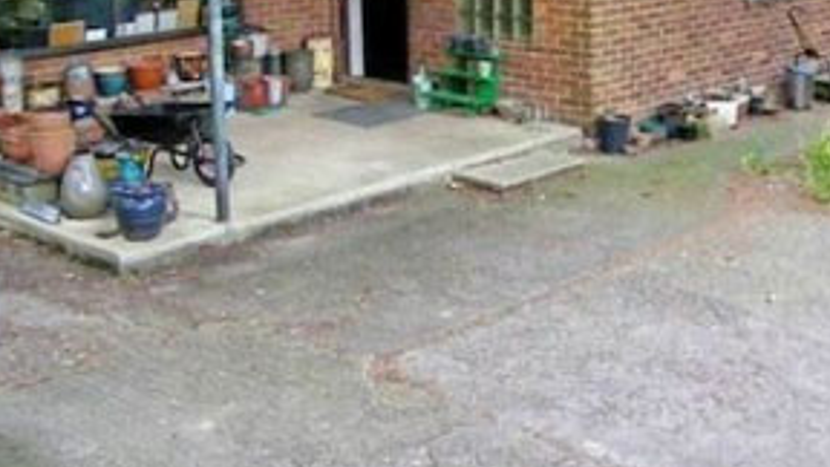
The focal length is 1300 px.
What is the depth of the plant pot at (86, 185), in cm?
780.9
